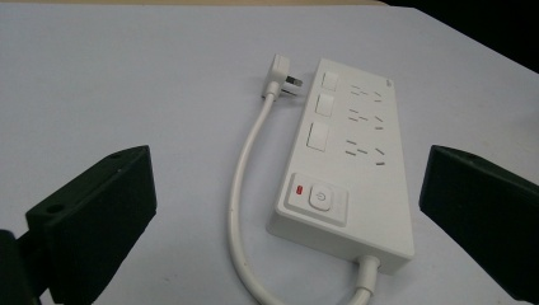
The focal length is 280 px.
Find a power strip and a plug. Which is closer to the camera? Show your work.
Power strip: pixel (346, 155), depth: about 20.6 cm
Plug: pixel (284, 78), depth: about 25.7 cm
Depths: 20.6 < 25.7
Closer to the camera: power strip
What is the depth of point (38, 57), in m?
0.25
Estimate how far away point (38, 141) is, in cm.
18.9
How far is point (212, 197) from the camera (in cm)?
18.7
